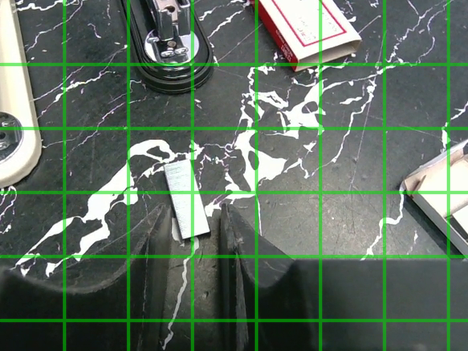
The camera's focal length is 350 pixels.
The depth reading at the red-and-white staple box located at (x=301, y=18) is 0.19 metres.
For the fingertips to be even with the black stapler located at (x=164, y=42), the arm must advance 0.08 metres.
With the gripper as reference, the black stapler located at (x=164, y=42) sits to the left.
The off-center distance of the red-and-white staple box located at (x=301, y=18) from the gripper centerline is 0.06 metres right.
